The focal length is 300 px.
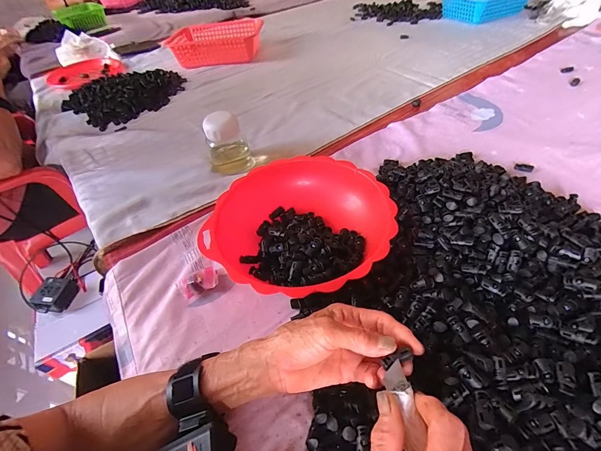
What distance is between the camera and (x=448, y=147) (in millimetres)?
590

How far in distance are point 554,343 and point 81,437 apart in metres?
0.457

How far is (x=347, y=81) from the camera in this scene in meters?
0.822

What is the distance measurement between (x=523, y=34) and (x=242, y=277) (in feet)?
4.291

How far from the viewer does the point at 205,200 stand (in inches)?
21.63

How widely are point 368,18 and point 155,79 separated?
2.823ft

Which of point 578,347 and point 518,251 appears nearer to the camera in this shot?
point 578,347

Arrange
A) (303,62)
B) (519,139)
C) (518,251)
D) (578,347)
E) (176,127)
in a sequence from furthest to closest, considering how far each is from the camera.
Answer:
(303,62), (176,127), (519,139), (518,251), (578,347)

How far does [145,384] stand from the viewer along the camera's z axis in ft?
1.016

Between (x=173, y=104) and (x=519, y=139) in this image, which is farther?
(x=173, y=104)

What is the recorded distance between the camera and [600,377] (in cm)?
25.5

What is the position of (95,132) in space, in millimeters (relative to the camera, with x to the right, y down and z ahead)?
(-494, -223, 732)

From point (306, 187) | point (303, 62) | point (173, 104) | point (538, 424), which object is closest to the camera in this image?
point (538, 424)

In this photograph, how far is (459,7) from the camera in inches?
43.82

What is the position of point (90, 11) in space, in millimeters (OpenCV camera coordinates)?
(-960, -975, 1388)

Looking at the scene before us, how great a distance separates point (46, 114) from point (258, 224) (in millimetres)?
781

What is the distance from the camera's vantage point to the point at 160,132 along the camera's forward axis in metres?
0.717

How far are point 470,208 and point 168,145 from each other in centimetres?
61.3

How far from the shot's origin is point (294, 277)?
0.376m

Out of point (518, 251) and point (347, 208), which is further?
point (347, 208)

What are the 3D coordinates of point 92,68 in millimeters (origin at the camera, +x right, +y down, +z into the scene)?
(-701, -529, 1024)

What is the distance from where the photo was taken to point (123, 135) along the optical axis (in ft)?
2.343

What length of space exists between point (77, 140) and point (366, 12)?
1.140 meters
